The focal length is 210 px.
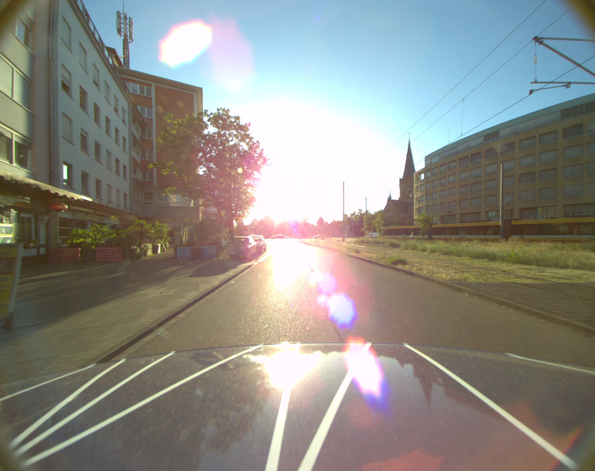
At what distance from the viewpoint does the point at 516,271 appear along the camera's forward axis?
8107 millimetres

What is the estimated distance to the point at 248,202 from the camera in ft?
68.5

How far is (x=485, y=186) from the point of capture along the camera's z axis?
48.3 metres

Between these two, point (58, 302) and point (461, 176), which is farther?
point (461, 176)

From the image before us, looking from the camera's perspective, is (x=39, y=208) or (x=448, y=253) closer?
(x=39, y=208)

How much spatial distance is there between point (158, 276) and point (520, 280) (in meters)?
13.2

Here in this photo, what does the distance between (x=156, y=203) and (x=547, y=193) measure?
68.3 metres

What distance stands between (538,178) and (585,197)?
7.04 m

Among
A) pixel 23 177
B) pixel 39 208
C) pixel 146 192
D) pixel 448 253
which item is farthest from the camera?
pixel 146 192

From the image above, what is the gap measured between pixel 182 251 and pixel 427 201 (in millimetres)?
69498

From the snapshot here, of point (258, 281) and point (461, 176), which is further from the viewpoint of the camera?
point (461, 176)

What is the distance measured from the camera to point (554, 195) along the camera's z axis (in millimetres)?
39636

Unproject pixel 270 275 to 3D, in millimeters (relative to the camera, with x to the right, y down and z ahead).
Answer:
(-1181, 1585, 8736)

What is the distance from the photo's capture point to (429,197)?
6323cm

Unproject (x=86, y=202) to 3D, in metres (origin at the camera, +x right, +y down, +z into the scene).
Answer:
(-12.86, -2.16, 12.68)

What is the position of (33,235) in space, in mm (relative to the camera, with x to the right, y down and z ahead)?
(-13197, -101, 10397)

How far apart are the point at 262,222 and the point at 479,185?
6276 centimetres

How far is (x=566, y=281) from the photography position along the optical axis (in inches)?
260

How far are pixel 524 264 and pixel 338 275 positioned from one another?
29.5 ft

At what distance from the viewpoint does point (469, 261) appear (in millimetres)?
10897

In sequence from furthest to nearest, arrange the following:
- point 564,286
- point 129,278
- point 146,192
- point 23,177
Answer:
point 146,192 > point 23,177 > point 129,278 > point 564,286

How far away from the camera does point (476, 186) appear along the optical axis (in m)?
50.0

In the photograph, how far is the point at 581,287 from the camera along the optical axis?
583 cm
